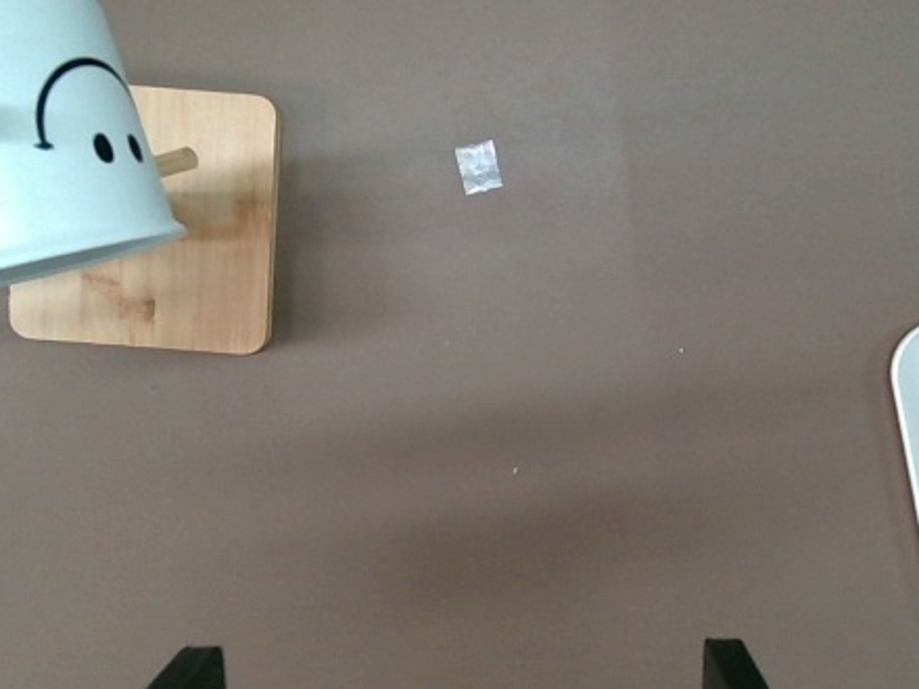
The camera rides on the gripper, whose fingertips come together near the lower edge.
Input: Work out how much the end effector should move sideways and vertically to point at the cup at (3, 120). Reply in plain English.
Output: 13.6 cm left and 12.3 cm up, then it's aligned.
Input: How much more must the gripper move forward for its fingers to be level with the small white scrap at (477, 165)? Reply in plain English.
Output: Around 36.2 cm forward.
